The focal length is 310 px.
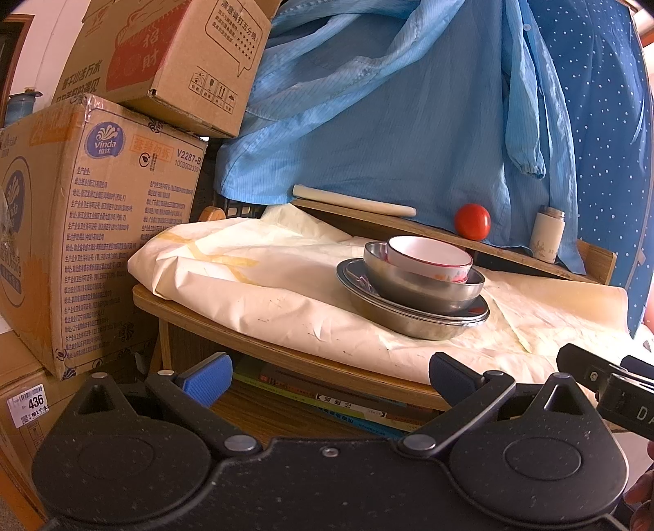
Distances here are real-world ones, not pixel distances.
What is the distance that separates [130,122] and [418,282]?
318mm

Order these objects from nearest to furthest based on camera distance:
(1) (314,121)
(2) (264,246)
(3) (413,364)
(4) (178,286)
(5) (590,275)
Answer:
1. (3) (413,364)
2. (4) (178,286)
3. (2) (264,246)
4. (1) (314,121)
5. (5) (590,275)

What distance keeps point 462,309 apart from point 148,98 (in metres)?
0.355

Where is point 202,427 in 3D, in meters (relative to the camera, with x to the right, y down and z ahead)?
(-0.031, 0.036, 0.063)

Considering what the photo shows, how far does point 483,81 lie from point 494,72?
3.3 centimetres

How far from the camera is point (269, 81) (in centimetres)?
36.4

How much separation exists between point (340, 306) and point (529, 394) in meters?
0.202

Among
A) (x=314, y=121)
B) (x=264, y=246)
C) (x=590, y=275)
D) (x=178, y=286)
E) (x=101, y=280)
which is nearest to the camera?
(x=178, y=286)

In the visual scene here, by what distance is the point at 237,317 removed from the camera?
21.7 centimetres

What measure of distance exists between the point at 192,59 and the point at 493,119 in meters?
0.499

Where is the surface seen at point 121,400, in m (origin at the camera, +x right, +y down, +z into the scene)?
(-0.061, 0.034, 0.067)

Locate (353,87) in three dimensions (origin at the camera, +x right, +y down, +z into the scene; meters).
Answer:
(0.033, -0.290, 0.387)

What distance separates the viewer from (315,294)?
0.954 feet

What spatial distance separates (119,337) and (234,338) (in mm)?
184

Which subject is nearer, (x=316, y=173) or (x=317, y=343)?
(x=317, y=343)

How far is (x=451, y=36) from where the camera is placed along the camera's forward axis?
0.413m

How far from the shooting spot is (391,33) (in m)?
0.374

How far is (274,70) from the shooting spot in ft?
1.176

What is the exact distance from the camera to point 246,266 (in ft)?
1.036

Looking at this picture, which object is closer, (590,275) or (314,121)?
(314,121)

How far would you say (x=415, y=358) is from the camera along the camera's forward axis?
0.665ft

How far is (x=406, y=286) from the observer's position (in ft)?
0.854
